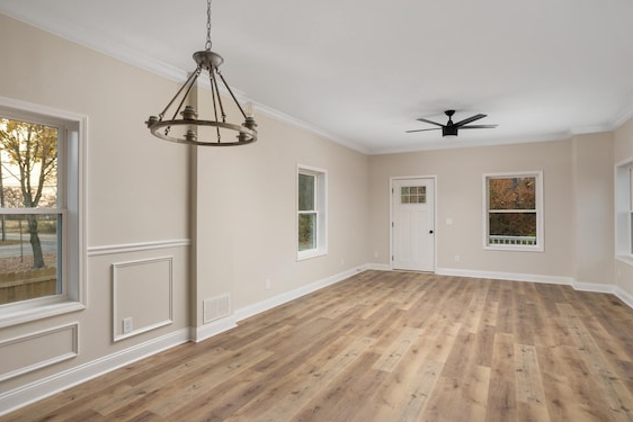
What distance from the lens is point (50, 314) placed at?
263 centimetres

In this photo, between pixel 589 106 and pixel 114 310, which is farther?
pixel 589 106

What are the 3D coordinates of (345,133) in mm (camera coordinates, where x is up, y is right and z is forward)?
(1336, 492, 6572)

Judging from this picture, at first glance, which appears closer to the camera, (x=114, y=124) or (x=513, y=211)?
(x=114, y=124)

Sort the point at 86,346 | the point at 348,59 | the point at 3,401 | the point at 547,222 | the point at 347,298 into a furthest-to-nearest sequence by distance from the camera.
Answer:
the point at 547,222 > the point at 347,298 > the point at 348,59 > the point at 86,346 > the point at 3,401

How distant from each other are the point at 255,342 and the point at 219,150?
6.58 feet

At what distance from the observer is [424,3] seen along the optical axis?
2.51m

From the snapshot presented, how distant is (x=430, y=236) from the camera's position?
7.68 metres

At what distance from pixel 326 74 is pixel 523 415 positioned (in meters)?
3.23

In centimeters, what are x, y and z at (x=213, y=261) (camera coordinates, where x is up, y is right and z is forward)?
(-53, -108, 396)

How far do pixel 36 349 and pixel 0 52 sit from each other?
1.98 m

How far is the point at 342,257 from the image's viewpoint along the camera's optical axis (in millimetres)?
7090

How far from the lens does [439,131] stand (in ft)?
20.5

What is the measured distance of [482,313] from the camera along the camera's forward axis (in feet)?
15.7

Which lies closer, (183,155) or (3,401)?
(3,401)

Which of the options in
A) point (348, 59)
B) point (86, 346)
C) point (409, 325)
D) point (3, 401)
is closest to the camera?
point (3, 401)

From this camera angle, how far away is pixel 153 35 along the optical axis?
2926mm

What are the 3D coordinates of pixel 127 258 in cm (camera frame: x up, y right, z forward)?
(-40, -160, 318)

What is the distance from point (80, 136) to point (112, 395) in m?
1.89

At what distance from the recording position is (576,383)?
284 cm

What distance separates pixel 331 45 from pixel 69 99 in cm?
205

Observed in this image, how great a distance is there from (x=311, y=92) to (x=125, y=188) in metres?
2.27

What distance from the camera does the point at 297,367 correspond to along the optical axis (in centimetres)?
313
